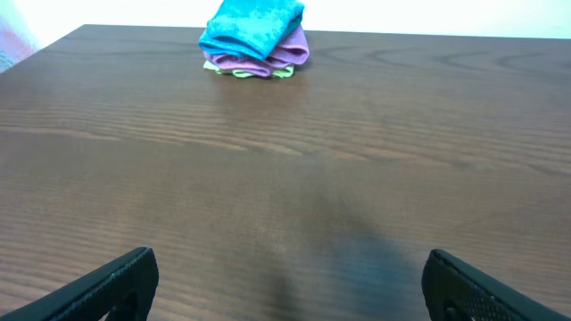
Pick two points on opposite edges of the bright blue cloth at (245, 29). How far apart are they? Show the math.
True size ≈ 12.1 cm
Edge pixels: (206, 29), (293, 29)
Size in the image = 293 - 206 = 87 px
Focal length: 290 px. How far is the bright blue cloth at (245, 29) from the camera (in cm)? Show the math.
Depth = focal length · true size / size in the image = 290 · 12.1 / 87 = 40.3 cm
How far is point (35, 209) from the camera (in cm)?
27.8
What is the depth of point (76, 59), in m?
0.504
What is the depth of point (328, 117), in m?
0.368
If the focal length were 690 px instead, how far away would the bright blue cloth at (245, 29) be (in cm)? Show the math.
Depth = focal length · true size / size in the image = 690 · 12.1 / 87 = 96.0 cm
